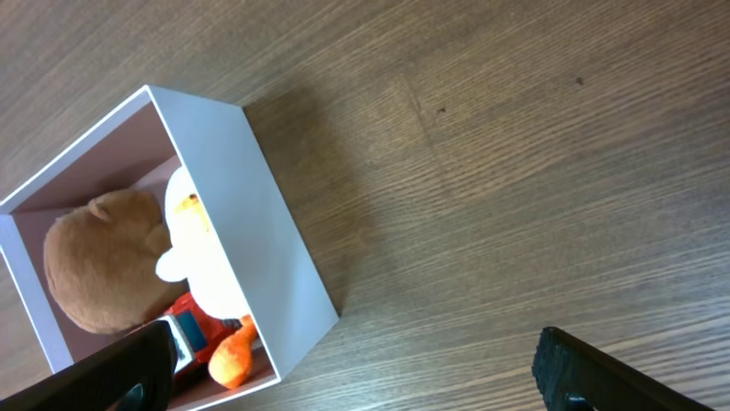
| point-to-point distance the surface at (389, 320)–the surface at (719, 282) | 21 cm |
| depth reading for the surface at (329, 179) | 29 cm |
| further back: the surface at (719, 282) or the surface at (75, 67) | the surface at (75, 67) |
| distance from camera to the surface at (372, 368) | 29 cm |
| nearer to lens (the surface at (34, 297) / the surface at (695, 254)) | the surface at (695, 254) |
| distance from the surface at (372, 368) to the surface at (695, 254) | 23 cm |
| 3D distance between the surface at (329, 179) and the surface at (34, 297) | 25 cm |
